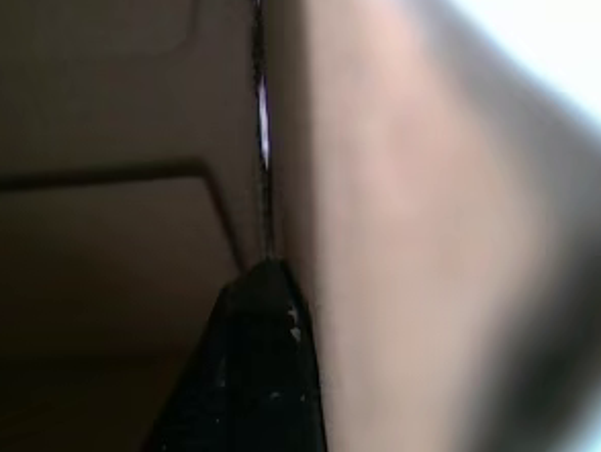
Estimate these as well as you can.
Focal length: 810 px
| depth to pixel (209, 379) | 2.7 inches. |
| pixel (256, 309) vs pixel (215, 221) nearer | Pixel (256, 309). |
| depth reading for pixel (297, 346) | 2.7 inches. |
